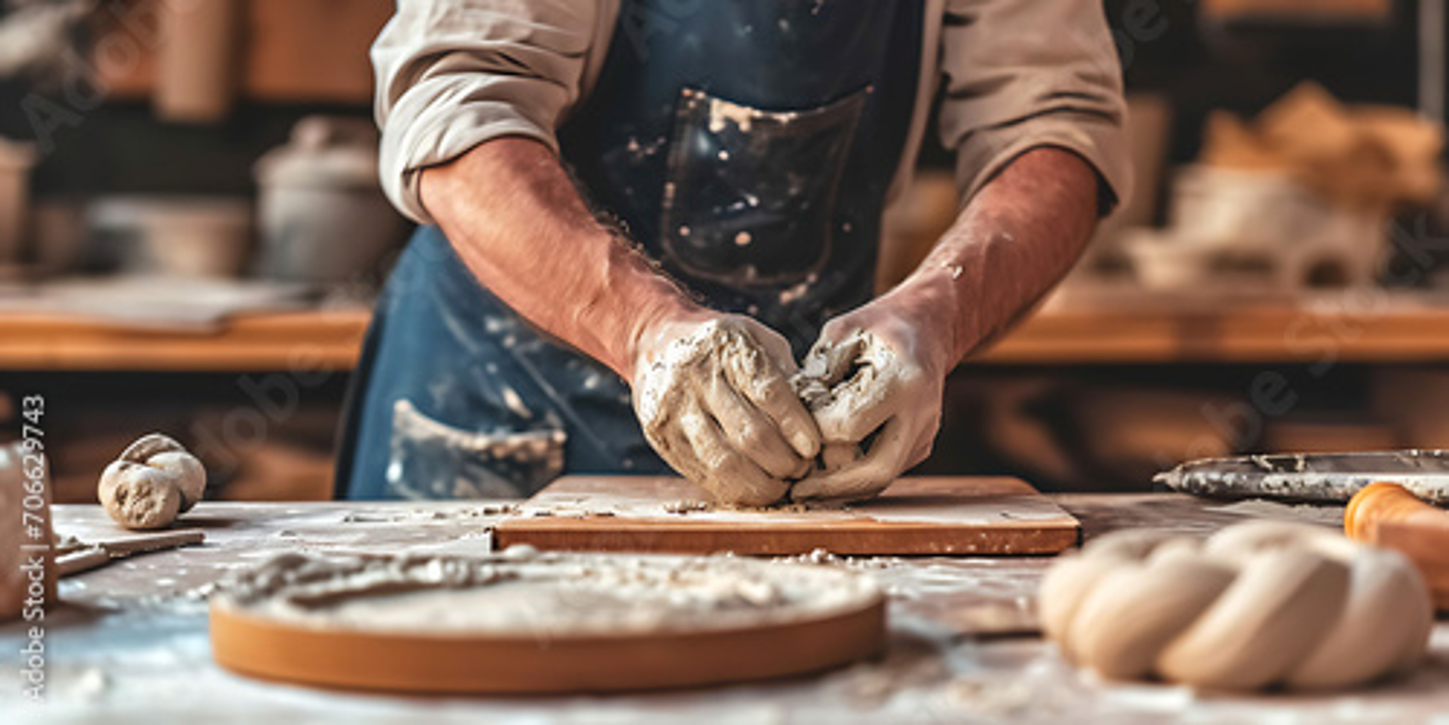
How long would the braided dough at x=1238, y=607 be if I held it up to a ruler?
~0.18 meters
How long would the wooden cutting board at x=792, y=529 be if I held it up to a ruler?
~0.34 meters
How long would the round wooden board at x=537, y=656 be if I held it up to a ruler?
~0.30 meters
How far is the wooden cutting board at x=792, y=529 located from the round wooden board at x=537, y=656?
~0.36 meters
What's the depth of the round wooden board at x=537, y=656 in this frame?
~1.17 meters
If I'm looking through this camera, how far away is the small dough ball at x=152, y=482?
~1.56 meters
From the small dough ball at x=152, y=482, how far is the braided dough at x=1238, y=607?
~0.70 meters
